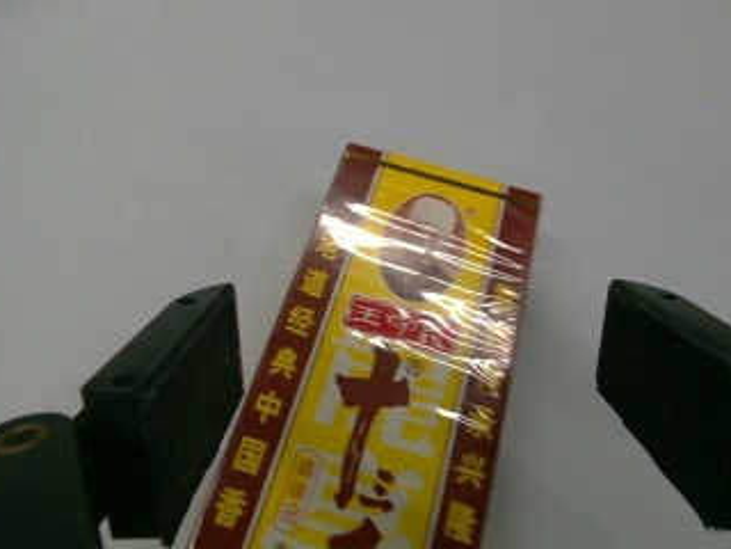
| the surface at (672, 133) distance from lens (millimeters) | 200 |
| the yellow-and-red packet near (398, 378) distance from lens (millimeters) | 117 |
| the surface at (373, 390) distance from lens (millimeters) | 116 |
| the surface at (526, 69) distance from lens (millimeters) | 208 |
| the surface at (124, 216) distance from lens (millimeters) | 165 |
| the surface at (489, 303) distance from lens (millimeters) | 127 |
